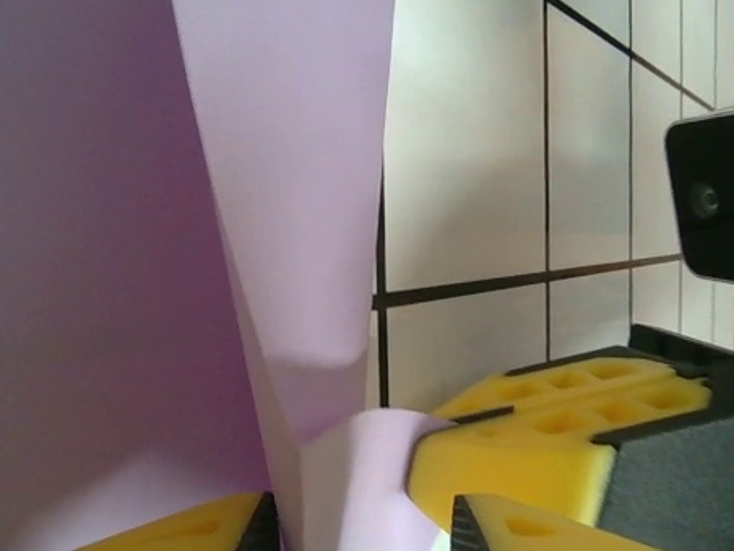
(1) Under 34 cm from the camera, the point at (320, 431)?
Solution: yes
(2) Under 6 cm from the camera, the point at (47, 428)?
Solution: no
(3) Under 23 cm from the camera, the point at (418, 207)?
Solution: yes
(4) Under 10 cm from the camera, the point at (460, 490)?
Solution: no
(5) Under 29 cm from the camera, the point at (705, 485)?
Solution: yes
